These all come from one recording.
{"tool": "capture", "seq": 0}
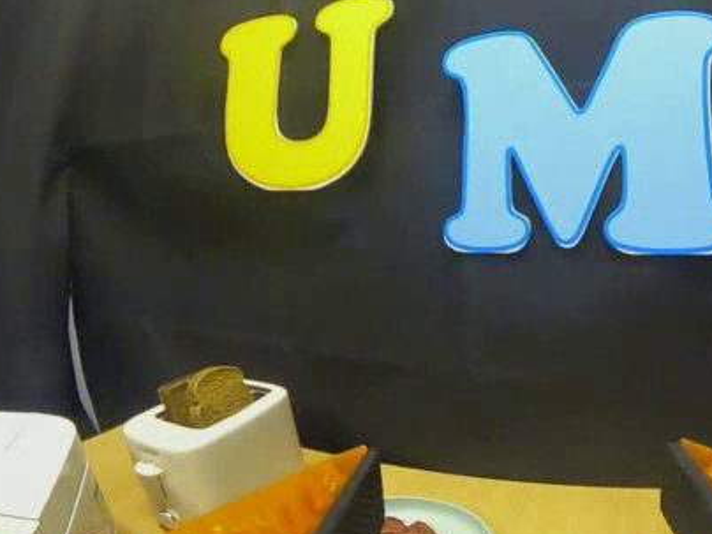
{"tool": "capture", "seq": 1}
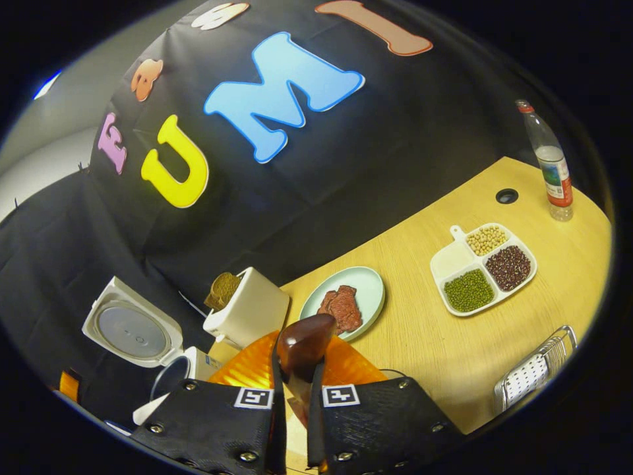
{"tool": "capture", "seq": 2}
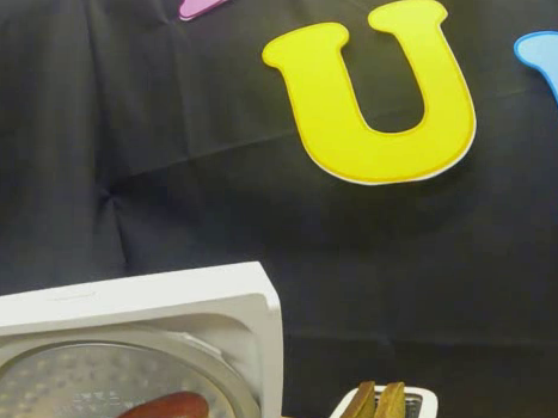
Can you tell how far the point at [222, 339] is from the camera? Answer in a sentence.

That's 17.5 centimetres.

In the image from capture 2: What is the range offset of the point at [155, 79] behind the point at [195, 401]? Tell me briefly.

Roughly 65.0 centimetres farther from the camera.

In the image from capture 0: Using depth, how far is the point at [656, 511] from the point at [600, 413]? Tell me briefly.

approx 16.4 centimetres

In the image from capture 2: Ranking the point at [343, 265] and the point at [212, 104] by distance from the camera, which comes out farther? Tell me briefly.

The point at [212, 104], by depth.

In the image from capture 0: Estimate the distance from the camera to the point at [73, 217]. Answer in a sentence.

Its depth is about 114.9 centimetres.

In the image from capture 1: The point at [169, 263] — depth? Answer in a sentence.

Its depth is about 78.6 centimetres.

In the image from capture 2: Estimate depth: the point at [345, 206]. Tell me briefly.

Close to 57.5 centimetres.

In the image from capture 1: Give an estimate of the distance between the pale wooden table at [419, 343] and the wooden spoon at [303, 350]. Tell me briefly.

About 27.1 centimetres apart.

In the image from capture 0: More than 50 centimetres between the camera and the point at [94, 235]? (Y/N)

Y.

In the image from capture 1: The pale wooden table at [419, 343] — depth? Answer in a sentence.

The camera is 26.2 centimetres from the pale wooden table at [419, 343].

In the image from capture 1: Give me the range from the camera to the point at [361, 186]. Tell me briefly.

Roughly 49.9 centimetres from the viewpoint.

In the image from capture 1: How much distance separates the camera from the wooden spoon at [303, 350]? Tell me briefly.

8.9 centimetres, roughly.

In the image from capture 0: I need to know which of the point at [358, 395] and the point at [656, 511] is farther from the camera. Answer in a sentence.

I think the point at [358, 395].

